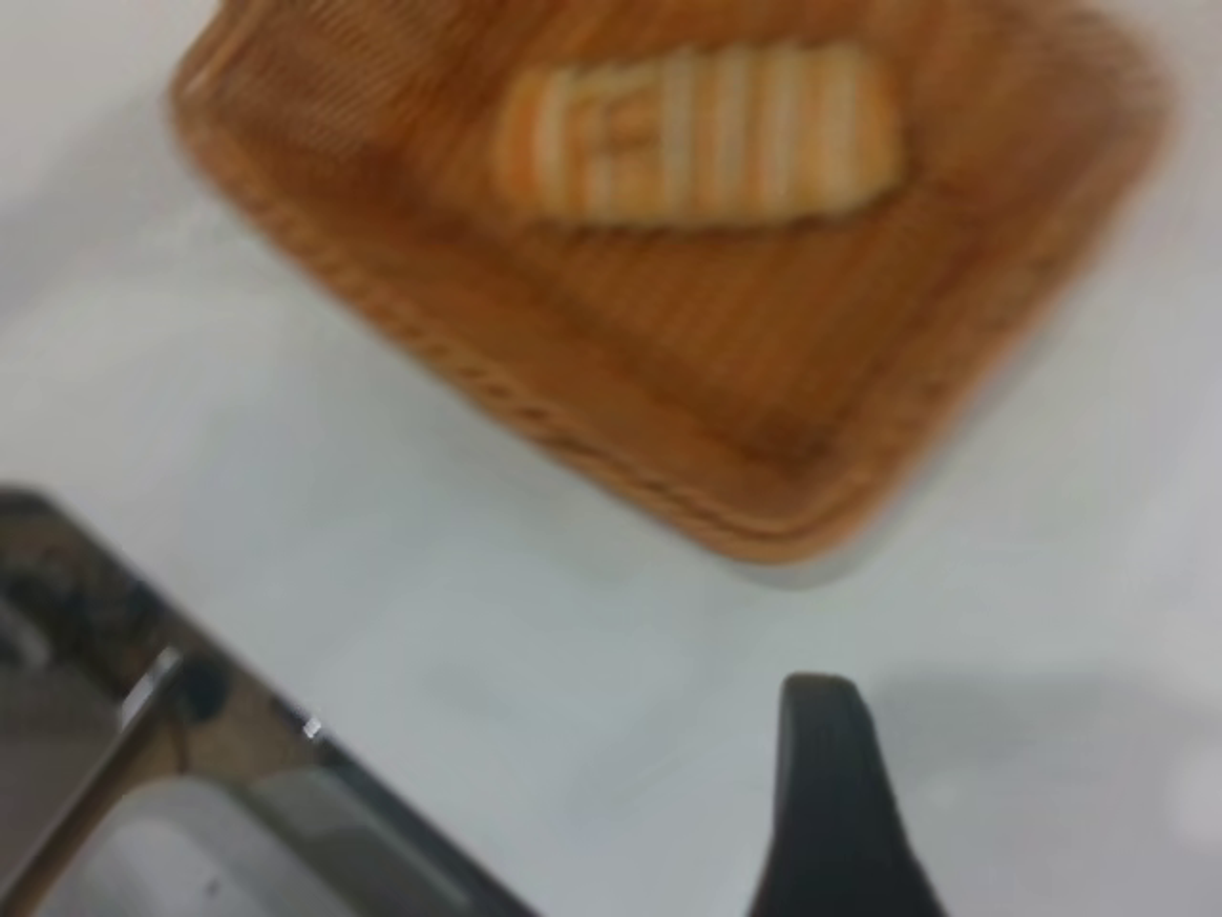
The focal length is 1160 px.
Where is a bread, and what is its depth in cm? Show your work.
Location: (739, 134)
Endpoints: (496, 146), (902, 130)
Apparent size = sqrt((902 - 496)^2 + (146 - 130)^2) = 406 px
Actual size ≈ 14.6 cm
Distance from the camera = focal length * actual size / apparent size = 1160 * 14.6 / 406 = 41.7 cm
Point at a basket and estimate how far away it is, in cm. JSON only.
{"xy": [753, 383], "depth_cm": 43.3}
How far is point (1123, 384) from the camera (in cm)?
41.8
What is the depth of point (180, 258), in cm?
51.1
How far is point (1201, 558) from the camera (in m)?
0.402
